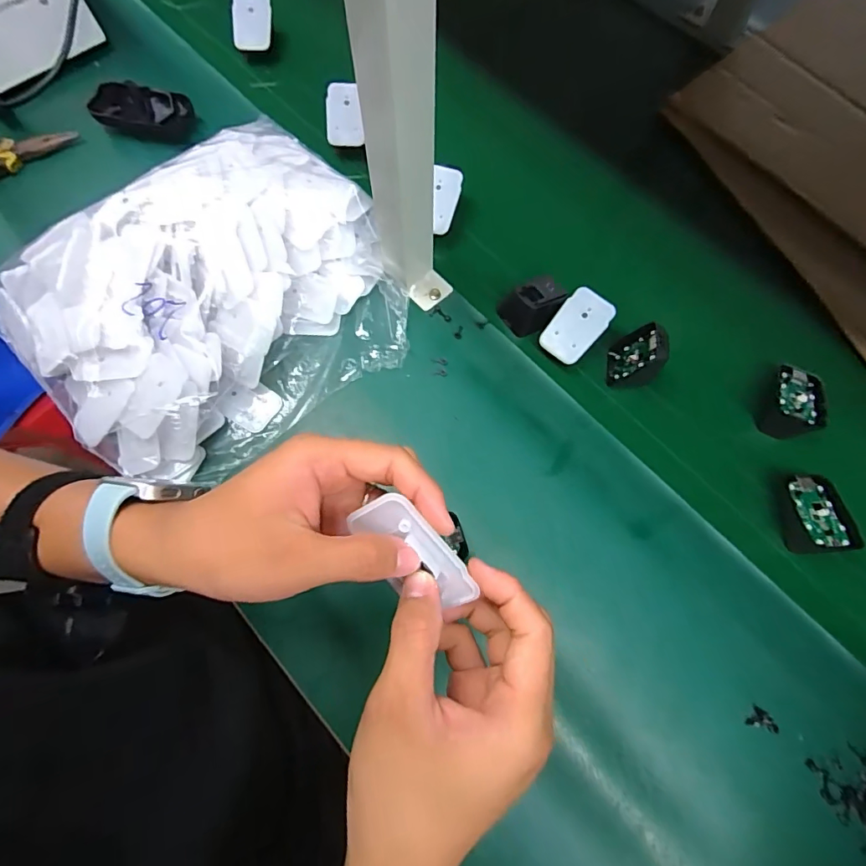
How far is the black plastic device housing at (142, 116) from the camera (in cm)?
54.3
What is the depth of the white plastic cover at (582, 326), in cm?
45.4
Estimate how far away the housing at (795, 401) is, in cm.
45.2
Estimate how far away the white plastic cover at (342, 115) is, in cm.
53.3
